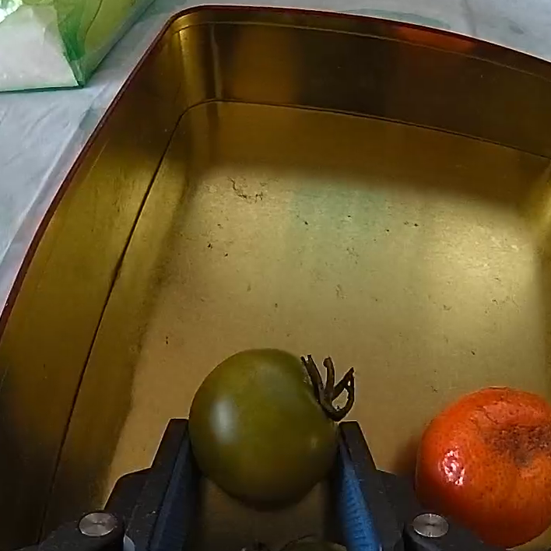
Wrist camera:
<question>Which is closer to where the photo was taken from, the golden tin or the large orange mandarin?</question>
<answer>large orange mandarin</answer>
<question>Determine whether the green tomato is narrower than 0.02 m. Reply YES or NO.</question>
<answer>NO</answer>
